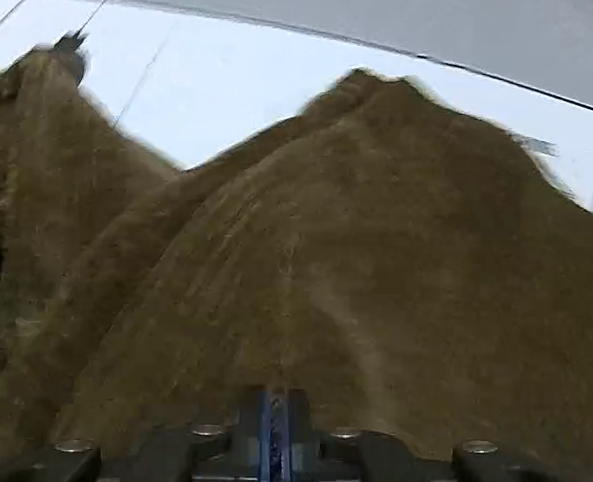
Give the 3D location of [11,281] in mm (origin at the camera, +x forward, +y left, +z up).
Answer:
(238, 118, -16)

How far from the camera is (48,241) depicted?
247 millimetres

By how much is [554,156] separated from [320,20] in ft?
0.68

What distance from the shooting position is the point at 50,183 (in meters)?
0.26

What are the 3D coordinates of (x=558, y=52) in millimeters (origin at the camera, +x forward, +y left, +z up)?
(504, -236, 170)

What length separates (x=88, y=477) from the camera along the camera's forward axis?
0.267ft

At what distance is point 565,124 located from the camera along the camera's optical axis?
43.1 cm

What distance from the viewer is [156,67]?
0.39m

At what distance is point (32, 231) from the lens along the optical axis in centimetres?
24.9

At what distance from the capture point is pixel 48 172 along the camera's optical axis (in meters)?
0.27

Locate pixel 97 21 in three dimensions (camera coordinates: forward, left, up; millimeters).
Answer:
(422, 147, 164)

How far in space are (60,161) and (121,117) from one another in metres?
0.10

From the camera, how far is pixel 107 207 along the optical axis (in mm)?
262

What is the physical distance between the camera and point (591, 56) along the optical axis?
0.52 metres
